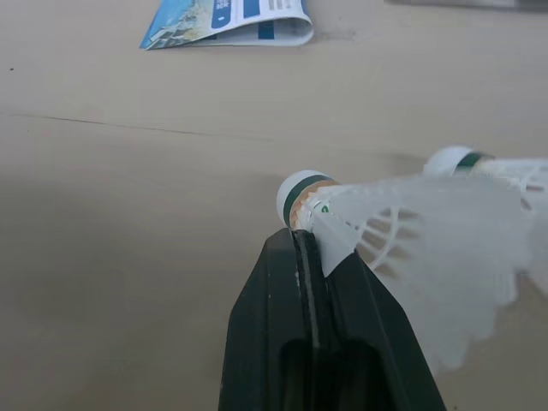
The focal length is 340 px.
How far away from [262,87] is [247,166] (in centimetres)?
7.5

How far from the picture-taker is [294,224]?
0.112 m

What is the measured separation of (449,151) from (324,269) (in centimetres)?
10.2

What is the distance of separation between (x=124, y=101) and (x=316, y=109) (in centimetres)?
11.9

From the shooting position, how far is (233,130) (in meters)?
0.187

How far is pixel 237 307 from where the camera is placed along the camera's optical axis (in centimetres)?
6.6

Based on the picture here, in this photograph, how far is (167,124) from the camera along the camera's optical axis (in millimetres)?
192

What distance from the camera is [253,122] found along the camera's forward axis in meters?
0.192

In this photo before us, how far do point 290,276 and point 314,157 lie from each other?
0.373 ft

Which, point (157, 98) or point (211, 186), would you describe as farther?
point (157, 98)

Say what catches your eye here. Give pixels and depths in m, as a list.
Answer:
- cork (301, 191): 0.116 m
- white shuttlecock (402, 248): 0.128 m

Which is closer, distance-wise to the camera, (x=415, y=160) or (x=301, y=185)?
(x=301, y=185)

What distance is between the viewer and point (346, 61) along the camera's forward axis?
239mm

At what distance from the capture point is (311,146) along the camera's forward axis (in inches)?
7.01

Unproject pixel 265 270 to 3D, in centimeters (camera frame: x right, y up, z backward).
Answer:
(-0.2, -1.3, -7.1)

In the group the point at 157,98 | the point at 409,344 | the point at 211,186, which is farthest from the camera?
the point at 157,98

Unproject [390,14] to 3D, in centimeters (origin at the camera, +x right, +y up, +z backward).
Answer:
(10.3, 17.0, -29.3)

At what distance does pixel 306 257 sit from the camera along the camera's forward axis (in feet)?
0.235
